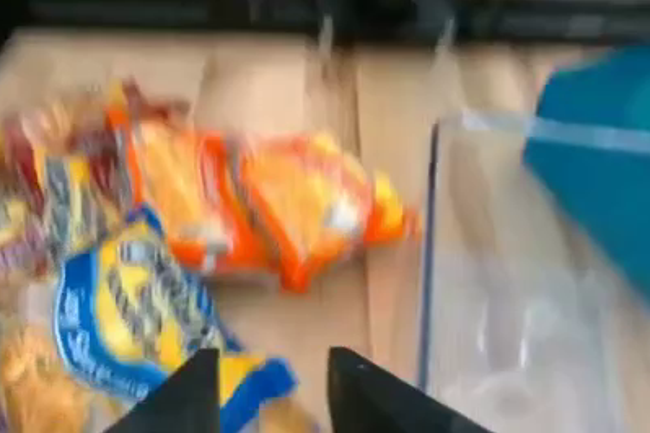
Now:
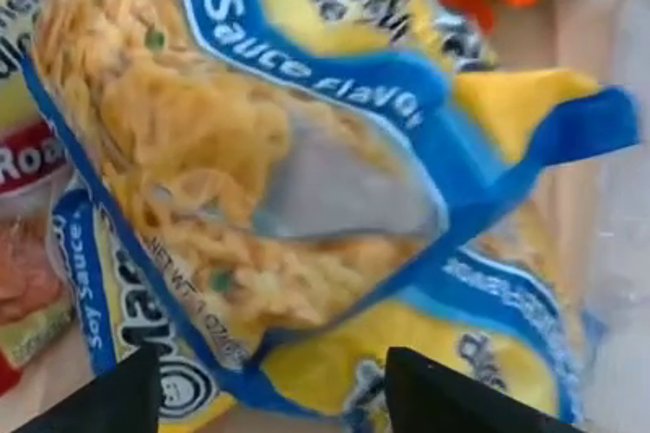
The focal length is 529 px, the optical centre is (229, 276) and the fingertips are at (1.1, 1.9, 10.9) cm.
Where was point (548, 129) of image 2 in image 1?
[248, 384]
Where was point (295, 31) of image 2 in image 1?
[112, 346]
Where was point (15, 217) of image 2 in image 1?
out of view
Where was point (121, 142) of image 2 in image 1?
[18, 420]
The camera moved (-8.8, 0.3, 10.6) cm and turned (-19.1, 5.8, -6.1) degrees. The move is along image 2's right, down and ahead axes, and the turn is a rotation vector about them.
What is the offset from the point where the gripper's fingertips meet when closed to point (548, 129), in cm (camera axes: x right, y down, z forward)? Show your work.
In image 1: (248, 384)
Lens distortion: small
Corrected for the turn = (248, 384) rotated by (19.1, -5.8, 6.1) degrees = (192, 205)
Disparity in x = 192 − 548 = -356 px
Pixels from centre = 192 − 229 = -37 px
Depth = (focal length × move right − pixels from centre × move ahead) / disparity = (529 × (-8.8) − (-37) × 10.6) / (-356) = (-4655.2 − (-392.2)) / (-356) = -4263 / (-356) = 12.0 cm
Right of the camera = (x − centre x) × depth / focal length = (548 − 229) × 12.0 / 529 = 7.2 cm
Down from the camera = (y − centre y) × depth / focal length = (129 − 276) × 12.0 / 529 = -3.3 cm
From the fingertips = (right, down, depth) − fingertips = (7.2, -3.3, 12.0) − (1.1, 1.9, 10.9) = (6.1, -5.2, 1.1) cm
Would closing now pinch that exact spot? no
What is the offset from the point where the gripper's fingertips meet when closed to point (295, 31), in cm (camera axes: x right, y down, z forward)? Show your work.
In image 1: (112, 346)
Lens distortion: small
Corrected for the turn = (112, 346) rotated by (19.1, -5.8, 6.1) degrees = (54, 151)
Disparity in x = 54 − 295 = -241 px
Pixels from centre = 54 − 229 = -175 px
Depth = (focal length × move right − pixels from centre × move ahead) / disparity = (529 × (-8.8) − (-175) × 10.6) / (-241) = (-4655.2 − (-1855)) / (-241) = -2800.2 / (-241) = 11.6 cm
Right of the camera = (x − centre x) × depth / focal length = (295 − 229) × 11.6 / 529 = 1.4 cm
Down from the camera = (y − centre y) × depth / focal length = (31 − 276) × 11.6 / 529 = -5.4 cm
From the fingertips = (right, down, depth) − fingertips = (1.4, -5.4, 11.6) − (1.1, 1.9, 10.9) = (0.3, -7.3, 0.7) cm
Would closing now pinch that exact spot? no
